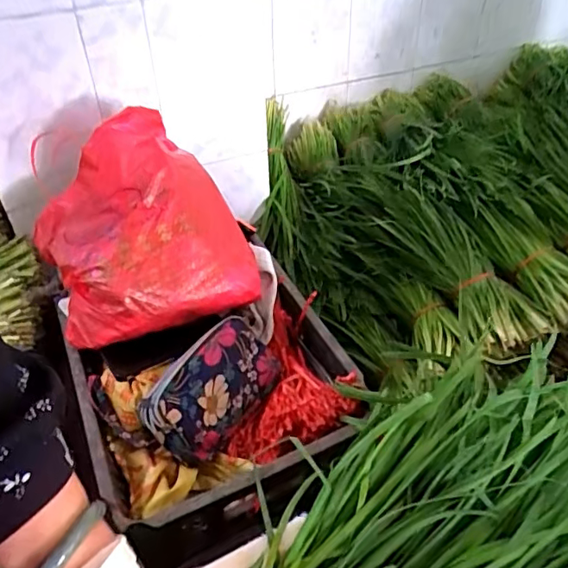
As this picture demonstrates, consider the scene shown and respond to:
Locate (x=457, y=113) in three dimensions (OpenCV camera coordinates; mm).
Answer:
(463, -454, 1439)

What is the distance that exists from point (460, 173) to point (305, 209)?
0.325 meters

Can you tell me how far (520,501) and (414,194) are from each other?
0.691 meters

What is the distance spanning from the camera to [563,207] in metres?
1.074

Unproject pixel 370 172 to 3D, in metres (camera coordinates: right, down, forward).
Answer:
(0.190, -0.245, 1.185)

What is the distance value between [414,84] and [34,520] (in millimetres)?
1498

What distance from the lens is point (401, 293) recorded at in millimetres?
1023

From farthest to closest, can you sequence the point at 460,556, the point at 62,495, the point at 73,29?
the point at 73,29 → the point at 460,556 → the point at 62,495

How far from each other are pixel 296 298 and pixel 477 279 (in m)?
0.348

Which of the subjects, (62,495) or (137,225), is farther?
(137,225)

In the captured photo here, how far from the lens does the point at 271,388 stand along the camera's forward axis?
0.732 m

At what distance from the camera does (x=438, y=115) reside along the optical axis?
4.453 feet

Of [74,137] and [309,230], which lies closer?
[74,137]

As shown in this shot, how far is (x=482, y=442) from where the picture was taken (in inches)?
19.16

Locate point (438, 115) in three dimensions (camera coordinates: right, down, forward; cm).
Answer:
(38.7, -42.3, 135.7)

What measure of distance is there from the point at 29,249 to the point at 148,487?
0.536 metres

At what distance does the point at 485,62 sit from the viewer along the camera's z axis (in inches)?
69.94

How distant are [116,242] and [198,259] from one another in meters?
0.103

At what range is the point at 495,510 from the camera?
0.466 m

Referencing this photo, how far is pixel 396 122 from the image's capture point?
4.569 feet

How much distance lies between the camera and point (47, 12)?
769 mm

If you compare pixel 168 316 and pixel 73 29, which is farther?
pixel 73 29

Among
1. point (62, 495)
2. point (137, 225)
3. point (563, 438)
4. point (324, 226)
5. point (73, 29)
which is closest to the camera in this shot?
point (62, 495)
